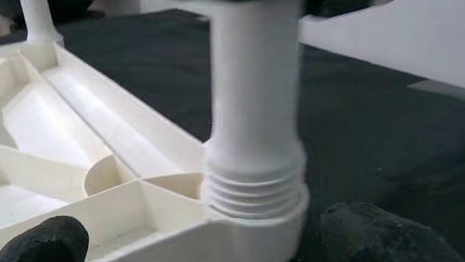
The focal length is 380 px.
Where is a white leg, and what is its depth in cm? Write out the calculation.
Pixel: (254, 184)
Edges: (211, 133), (297, 131)
Size in the image = sqrt((297 - 211)^2 + (133 - 131)^2) = 86 px
Real size: about 3.9 cm
Depth = focal length * real size / size in the image = 380 * 3.9 / 86 = 17.2 cm
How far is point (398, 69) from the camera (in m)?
0.49
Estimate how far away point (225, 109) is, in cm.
16.9
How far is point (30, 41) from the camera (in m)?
0.53
